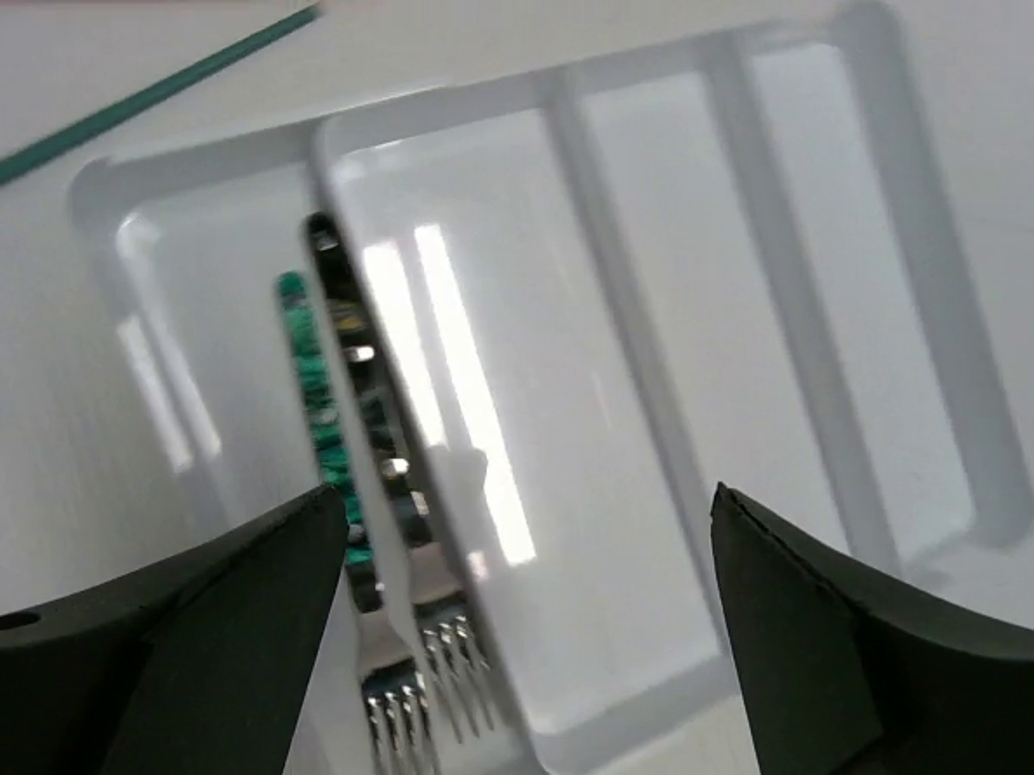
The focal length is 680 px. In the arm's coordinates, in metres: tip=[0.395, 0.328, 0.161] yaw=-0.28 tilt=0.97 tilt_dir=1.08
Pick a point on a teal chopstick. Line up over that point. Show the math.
Teal chopstick: at (98, 122)
Spot straight below the gripper: (450, 483)
Error right in the image: about -0.134 m
Error up in the image: about 0.136 m
Image right, in the arm's axes = (cos(yaw), sin(yaw)) = (cos(-0.28), sin(-0.28)) = (0.961, -0.276)
Image up, in the arm's axes = (-sin(yaw), cos(yaw)) = (0.276, 0.961)
Move = error right * image right + error up * image up = -0.134 * (0.961, -0.276) + 0.136 * (0.276, 0.961) = (-0.091, 0.168) m
New position = tip + move = (0.395, 0.328) + (-0.091, 0.168) = (0.304, 0.496) m
Length of the move = sqrt((-0.091)^2 + 0.168^2) = 0.191 m
Already lined up (within 0.02 m)? 0.191 >= 0.02, so no
